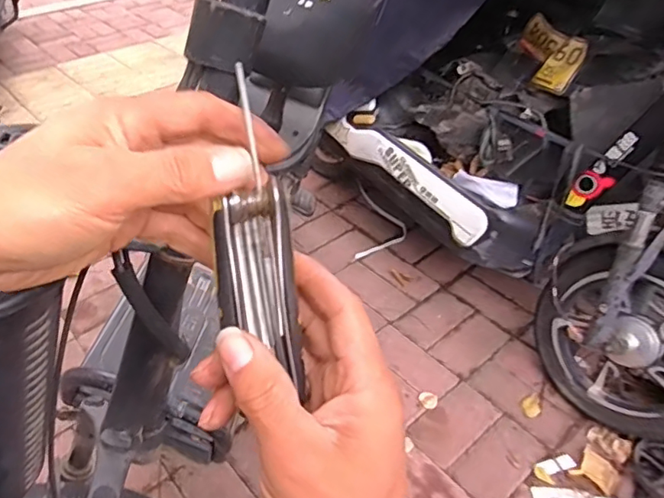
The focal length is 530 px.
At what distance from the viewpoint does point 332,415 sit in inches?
9.29

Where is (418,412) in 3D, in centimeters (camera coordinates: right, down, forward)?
(16.5, 32.5, 109.9)

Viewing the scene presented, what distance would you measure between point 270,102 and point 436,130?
470 mm

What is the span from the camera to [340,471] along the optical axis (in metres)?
0.220

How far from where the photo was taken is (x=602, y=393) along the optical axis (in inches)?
44.01

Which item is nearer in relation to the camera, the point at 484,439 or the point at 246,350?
the point at 246,350

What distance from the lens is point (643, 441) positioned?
109.1cm

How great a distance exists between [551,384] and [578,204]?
1.232ft

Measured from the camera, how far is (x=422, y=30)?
1.205 m

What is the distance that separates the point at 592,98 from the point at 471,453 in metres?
0.729

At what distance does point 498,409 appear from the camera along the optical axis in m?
1.125

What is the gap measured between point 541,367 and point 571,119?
51.6cm

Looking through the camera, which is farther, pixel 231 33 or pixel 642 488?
pixel 642 488

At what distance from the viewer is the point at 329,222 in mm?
1514

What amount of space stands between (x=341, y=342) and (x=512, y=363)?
3.504 ft

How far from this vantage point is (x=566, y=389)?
3.834ft

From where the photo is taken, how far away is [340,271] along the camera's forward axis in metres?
1.367

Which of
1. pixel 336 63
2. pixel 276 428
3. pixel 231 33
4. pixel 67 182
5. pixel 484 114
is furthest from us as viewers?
pixel 484 114

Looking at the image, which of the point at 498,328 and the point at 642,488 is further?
the point at 498,328

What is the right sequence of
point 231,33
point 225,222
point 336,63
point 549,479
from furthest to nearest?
point 549,479, point 336,63, point 231,33, point 225,222

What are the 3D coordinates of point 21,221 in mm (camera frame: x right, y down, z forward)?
(-122, -11, 192)

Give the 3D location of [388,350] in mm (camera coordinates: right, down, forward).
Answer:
(116, 222, 1192)

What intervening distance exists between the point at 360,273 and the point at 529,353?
1.357 feet
